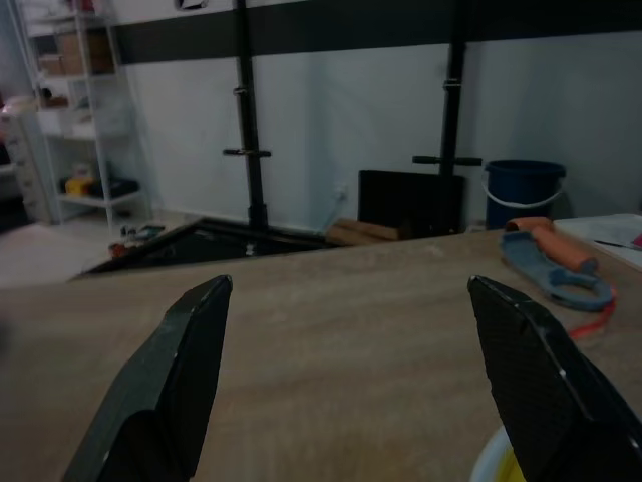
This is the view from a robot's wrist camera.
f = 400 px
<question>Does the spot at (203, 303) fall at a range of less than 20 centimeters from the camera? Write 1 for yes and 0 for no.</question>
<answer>1</answer>
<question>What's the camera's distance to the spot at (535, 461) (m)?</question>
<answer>The spot at (535, 461) sits about 0.075 meters away.</answer>
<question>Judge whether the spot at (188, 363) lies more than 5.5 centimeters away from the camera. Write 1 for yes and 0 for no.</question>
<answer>1</answer>
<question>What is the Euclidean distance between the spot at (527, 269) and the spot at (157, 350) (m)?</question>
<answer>It's about 0.503 meters.</answer>
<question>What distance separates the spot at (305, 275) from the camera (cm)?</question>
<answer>Its depth is about 47.7 centimeters.</answer>
